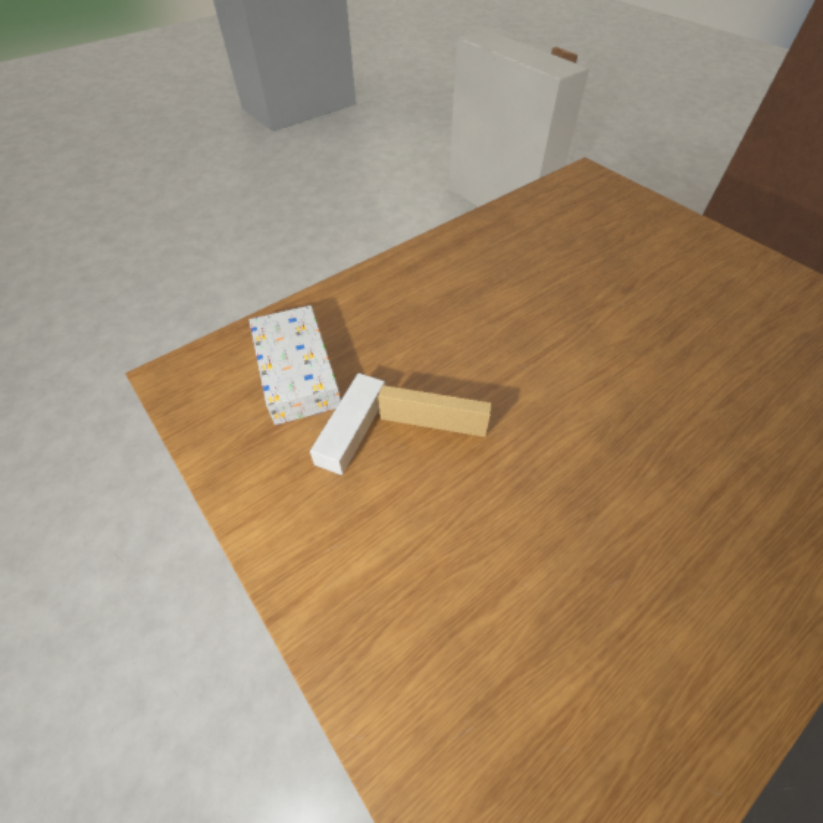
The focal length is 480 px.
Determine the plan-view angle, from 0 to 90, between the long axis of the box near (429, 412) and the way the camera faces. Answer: Around 77 deg
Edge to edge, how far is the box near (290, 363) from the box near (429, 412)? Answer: Around 2.3 inches
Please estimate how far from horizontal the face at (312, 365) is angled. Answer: Around 0 deg
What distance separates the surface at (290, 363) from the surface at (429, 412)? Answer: Around 8.0 inches
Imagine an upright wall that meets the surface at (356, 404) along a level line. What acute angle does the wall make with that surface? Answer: Around 90 deg
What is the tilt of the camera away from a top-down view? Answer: Around 36 deg
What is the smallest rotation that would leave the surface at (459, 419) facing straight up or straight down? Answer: Around 90 deg
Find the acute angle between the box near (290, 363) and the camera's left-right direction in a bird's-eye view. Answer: Around 71 deg
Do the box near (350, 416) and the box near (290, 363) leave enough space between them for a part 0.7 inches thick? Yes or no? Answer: No
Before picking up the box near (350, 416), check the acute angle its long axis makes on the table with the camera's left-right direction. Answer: Around 68 deg
